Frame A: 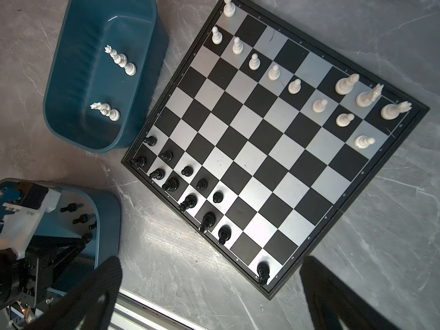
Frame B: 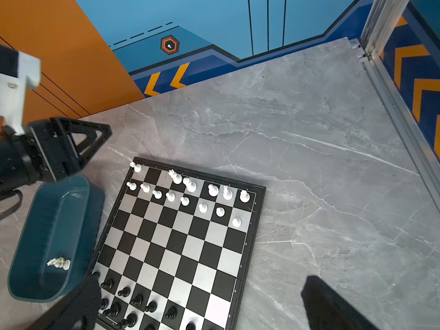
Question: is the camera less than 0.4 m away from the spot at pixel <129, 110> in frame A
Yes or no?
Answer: yes

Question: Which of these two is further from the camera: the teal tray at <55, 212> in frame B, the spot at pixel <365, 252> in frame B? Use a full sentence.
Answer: Comparing the spot at pixel <365, 252> in frame B and the teal tray at <55, 212> in frame B, the more distant object is the teal tray at <55, 212> in frame B.

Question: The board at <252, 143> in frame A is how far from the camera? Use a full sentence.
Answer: The camera is separated from the board at <252, 143> in frame A by 0.279 m.

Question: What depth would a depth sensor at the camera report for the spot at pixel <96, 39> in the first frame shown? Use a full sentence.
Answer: Measured from the camera, the spot at pixel <96, 39> in the first frame shown is 0.331 m away.

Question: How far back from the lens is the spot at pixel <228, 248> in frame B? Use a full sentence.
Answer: The spot at pixel <228, 248> in frame B sits 0.377 m from the camera.

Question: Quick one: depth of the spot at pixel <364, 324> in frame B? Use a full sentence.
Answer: The depth of the spot at pixel <364, 324> in frame B is 0.069 m.

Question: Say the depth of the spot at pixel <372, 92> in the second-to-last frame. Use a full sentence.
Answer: The camera is separated from the spot at pixel <372, 92> in the second-to-last frame by 0.229 m.

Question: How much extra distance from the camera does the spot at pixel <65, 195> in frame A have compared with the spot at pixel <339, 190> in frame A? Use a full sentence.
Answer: Along the depth axis, the spot at pixel <65, 195> in frame A lies beyond the spot at pixel <339, 190> in frame A by 0.103 m.

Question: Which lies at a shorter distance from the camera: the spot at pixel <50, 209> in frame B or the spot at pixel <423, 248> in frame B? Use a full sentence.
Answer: In the comparison between the spot at pixel <50, 209> in frame B and the spot at pixel <423, 248> in frame B, the closer to the camera is the spot at pixel <423, 248> in frame B.

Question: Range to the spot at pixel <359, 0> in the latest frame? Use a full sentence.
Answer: The spot at pixel <359, 0> in the latest frame is at a depth of 0.468 m.

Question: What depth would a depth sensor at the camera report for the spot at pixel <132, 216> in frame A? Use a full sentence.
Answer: From the look of it, the spot at pixel <132, 216> in frame A is 0.342 m from the camera.

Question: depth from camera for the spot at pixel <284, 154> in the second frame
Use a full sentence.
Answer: The spot at pixel <284, 154> in the second frame appears at a camera distance of 0.445 m.

